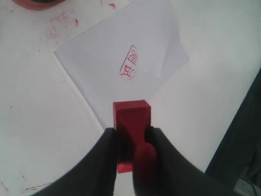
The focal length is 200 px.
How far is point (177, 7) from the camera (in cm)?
26.3
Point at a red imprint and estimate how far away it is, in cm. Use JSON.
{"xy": [128, 68], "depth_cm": 22.1}
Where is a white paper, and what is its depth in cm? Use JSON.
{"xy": [94, 49], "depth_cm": 19.7}
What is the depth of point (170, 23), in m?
0.256
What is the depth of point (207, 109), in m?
0.308
